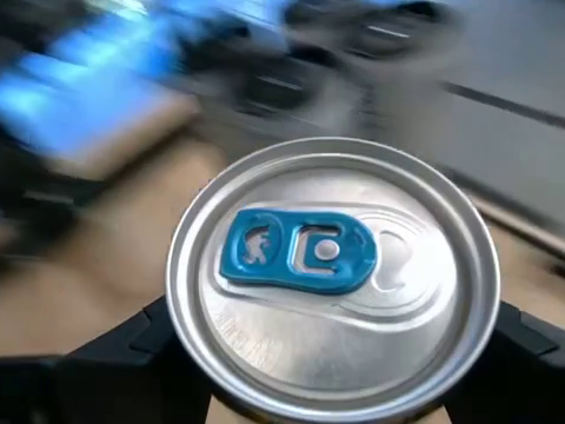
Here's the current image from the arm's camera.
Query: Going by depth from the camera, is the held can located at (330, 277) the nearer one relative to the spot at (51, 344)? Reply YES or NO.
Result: YES
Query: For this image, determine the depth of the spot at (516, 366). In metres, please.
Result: approx. 0.061 metres
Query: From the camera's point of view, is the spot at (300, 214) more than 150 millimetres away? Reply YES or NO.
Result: NO
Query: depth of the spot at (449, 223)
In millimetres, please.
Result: approx. 80 millimetres
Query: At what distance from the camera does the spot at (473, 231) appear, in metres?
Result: approx. 0.077 metres
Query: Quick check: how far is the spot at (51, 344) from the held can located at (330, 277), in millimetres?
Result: approx. 508 millimetres
